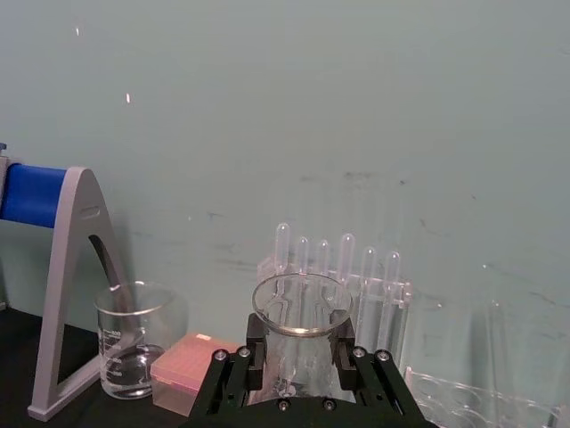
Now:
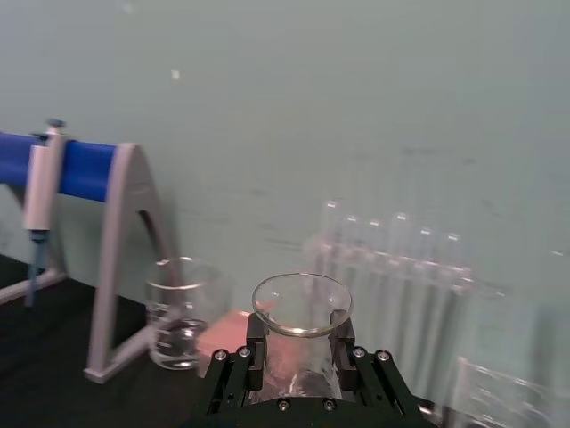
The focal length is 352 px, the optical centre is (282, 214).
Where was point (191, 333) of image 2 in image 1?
[145, 360]
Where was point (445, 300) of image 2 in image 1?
[390, 314]
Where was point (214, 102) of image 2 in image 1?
[167, 128]
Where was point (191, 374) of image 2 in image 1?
[146, 403]
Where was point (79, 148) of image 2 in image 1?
[24, 171]
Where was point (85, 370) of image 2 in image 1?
[29, 407]
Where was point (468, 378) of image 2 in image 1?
[414, 386]
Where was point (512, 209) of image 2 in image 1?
[445, 228]
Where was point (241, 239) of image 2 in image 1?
[196, 261]
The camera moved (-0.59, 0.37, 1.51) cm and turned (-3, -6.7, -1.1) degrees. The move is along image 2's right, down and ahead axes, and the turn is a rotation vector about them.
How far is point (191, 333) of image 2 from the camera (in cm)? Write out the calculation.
Match in image 1: (145, 360)
Lens distortion: small
Corrected for the turn = (145, 360) rotated by (3, 6.7, 1.1) degrees = (190, 332)
Disparity in x = 190 - 191 = -1 px, too small to triangulate
Depth ~ 42.8 cm
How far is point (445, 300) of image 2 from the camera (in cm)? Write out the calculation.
Match in image 1: (390, 314)
Lens distortion: small
Corrected for the turn = (390, 314) rotated by (3, 6.7, 1.1) degrees = (433, 301)
Disparity in x = 433 - 445 = -12 px
Pixels from centre = 433 - 282 = 151 px
Depth = (focal length * move right - pixels from centre * move ahead) / disparity = (352 * (-0.59) - 151 * 1.51) / (-12) = (-207.68 - 228.01) / (-12) = -435.69 / (-12) = 36.3 cm
